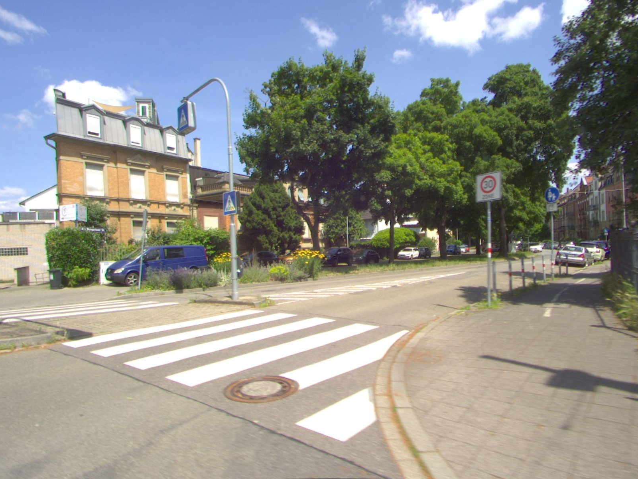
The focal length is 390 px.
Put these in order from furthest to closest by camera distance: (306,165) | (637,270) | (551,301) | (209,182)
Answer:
1. (209,182)
2. (306,165)
3. (551,301)
4. (637,270)

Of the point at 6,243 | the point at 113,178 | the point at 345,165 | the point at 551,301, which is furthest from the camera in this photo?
the point at 6,243

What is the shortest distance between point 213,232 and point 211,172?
1321 centimetres

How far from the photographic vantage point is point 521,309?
8.04 m

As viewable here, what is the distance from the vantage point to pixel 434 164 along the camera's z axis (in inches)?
943

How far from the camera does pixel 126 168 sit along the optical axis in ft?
83.3

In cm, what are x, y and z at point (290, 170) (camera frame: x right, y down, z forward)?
(-163, -379, 2247)

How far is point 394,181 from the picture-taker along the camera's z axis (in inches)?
1006

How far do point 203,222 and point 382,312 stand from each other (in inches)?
929

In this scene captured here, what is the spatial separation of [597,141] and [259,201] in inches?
977

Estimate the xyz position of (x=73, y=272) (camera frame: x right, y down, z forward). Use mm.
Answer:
(-11625, 1492, 18971)

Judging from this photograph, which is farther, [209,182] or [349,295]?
[209,182]

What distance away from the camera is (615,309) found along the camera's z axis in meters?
7.49

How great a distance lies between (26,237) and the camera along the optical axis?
38648mm

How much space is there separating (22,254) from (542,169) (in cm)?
4855

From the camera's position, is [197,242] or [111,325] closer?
[111,325]

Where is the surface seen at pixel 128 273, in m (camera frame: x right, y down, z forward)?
(-9.17, 1.57, 19.14)

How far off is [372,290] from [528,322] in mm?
6843

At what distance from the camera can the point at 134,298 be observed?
44.5ft

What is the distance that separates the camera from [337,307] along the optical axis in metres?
9.47

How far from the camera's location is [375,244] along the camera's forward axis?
4927 centimetres

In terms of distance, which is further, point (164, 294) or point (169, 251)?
point (169, 251)

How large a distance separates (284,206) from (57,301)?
19.5 m
